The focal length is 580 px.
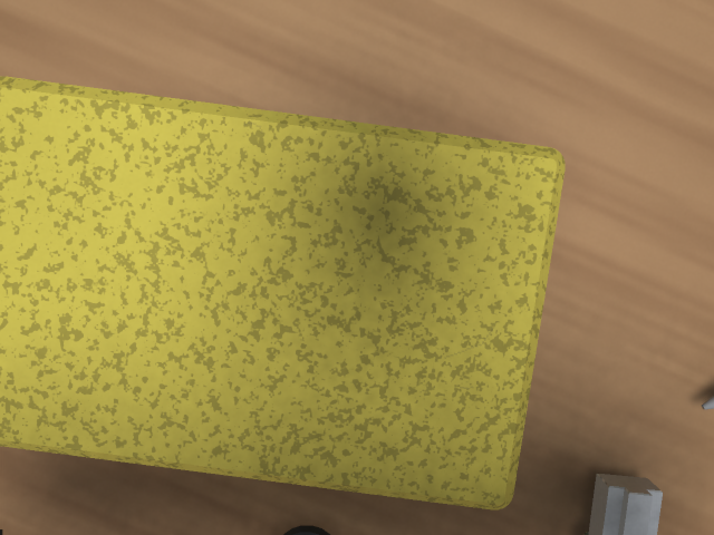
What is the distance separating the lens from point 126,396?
91 millimetres

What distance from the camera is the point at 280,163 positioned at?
0.289 feet

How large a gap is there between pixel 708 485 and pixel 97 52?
170mm

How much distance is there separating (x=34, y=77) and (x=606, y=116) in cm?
12.6

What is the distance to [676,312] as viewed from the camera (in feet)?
0.428

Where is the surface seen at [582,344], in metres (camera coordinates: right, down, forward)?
(0.051, 0.018, 0.131)

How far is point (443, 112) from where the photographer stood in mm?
127

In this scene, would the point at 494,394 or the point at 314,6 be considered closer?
the point at 494,394

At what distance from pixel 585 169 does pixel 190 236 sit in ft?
0.286

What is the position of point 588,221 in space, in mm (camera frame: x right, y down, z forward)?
(52, -10, 129)

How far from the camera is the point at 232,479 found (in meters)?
0.135

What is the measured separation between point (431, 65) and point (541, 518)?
0.351 ft

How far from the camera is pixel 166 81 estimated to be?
0.417 feet

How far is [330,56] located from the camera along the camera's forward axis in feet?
0.415

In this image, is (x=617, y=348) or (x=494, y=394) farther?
(x=617, y=348)

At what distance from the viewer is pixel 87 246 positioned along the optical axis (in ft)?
0.294

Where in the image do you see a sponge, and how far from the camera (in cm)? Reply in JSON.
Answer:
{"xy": [269, 292], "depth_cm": 9.0}

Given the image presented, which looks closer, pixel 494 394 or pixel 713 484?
pixel 494 394
